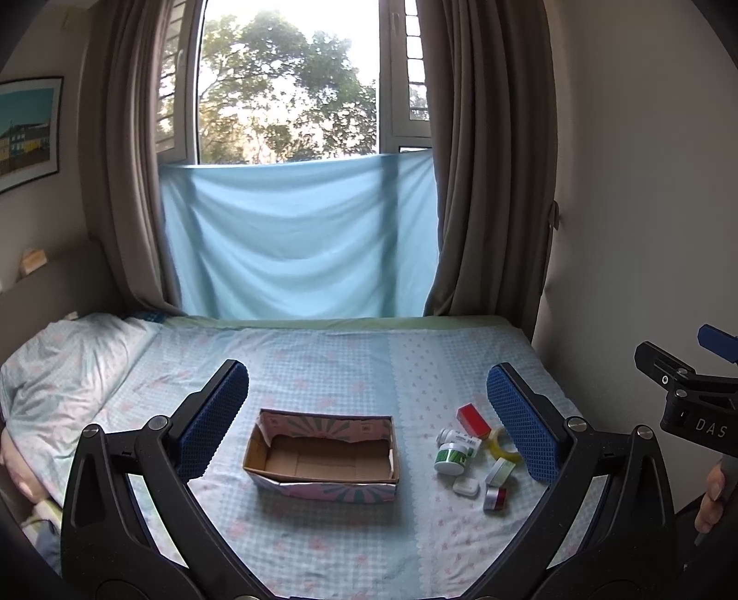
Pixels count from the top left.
### Give me the depth of pixel (265, 254). Use a full sentence.
The depth at pixel (265, 254) is 1.20 meters.

### Quick check: how far is pixel (561, 326) from pixel (186, 309)? Use a full sentence.
The vector from pixel (561, 326) to pixel (186, 309) has a length of 1.80 meters.

### Find the distance between pixel (357, 255) and pixel (273, 258). Use a full sentence.
The distance from pixel (357, 255) to pixel (273, 258) is 0.38 meters.

### From where this photo was taken, how far away is pixel (186, 309)? Use a full sentence.
In camera coordinates, pixel (186, 309) has a depth of 1.33 meters.

### Is pixel (324, 295) in excess of 3 meters from the lens? Write 1 for yes and 0 for no.
0

